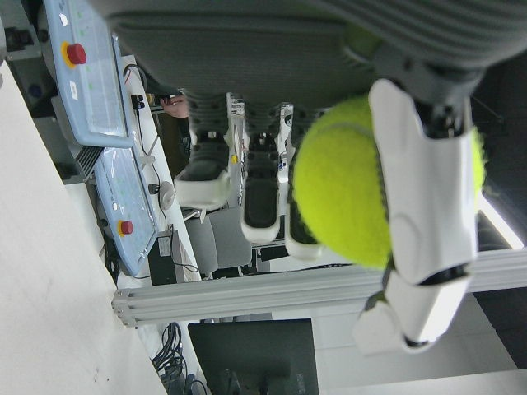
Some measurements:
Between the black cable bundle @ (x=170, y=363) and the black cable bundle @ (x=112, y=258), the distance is 306 mm.
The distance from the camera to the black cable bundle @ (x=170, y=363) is 901 mm.
